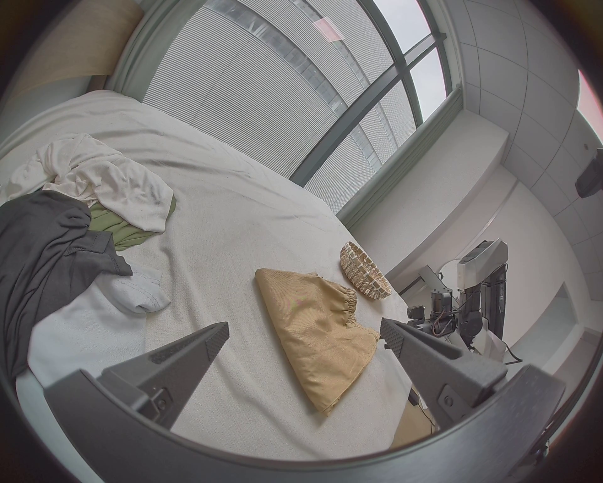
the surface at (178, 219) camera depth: 26.3 cm
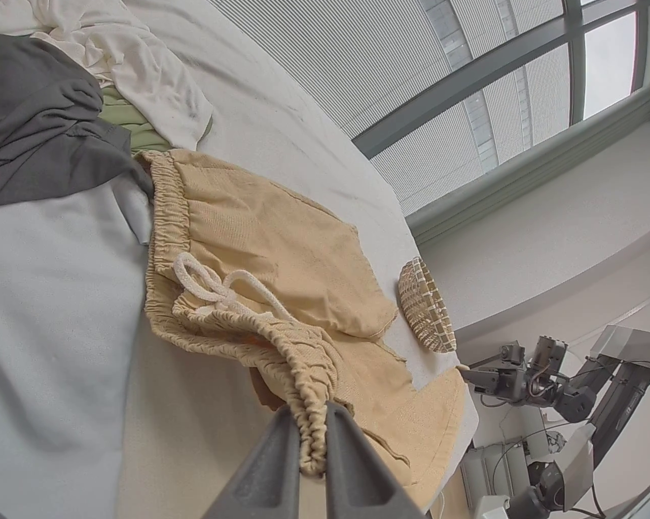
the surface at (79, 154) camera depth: 13.0 cm
